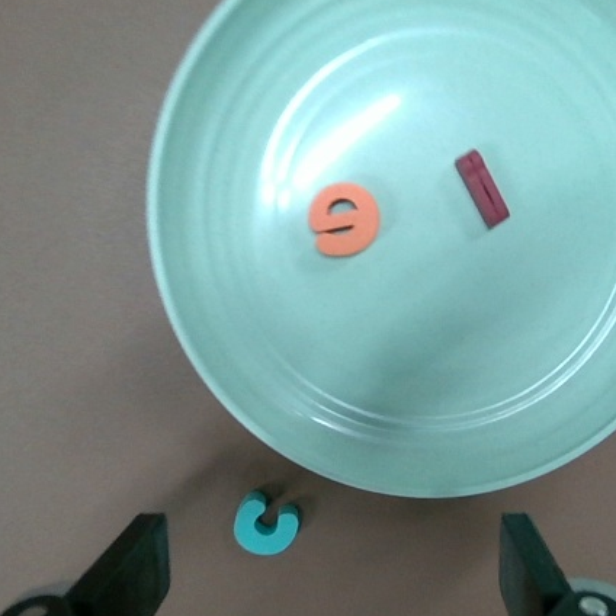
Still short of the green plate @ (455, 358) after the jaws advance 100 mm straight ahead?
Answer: No
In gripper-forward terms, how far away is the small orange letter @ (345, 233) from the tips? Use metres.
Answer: 0.049 m
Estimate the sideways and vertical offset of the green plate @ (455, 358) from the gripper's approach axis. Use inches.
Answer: 1.7 in right and 1.6 in up
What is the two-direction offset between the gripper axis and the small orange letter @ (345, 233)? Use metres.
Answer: 0.001 m right and 0.087 m up
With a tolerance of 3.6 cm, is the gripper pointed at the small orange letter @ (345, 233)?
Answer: No
